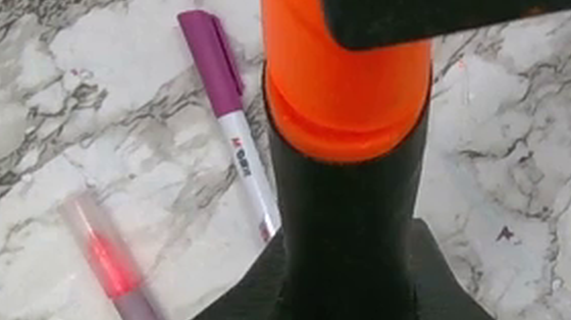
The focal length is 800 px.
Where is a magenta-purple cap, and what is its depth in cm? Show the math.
Position in the image: (211, 47)
Opposite edges: (196, 11), (234, 110)
Size in the image = √((234 − 196)² + (110 − 11)²) = 106 px
Real size ≈ 3.9 cm
Depth = focal length × real size / size in the image = 800 × 3.9 / 106 = 29.4 cm
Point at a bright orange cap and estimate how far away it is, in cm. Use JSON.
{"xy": [345, 104], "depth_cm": 7.3}
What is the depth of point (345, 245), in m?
0.09
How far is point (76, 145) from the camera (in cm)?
29.8
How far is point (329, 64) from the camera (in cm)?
7.0
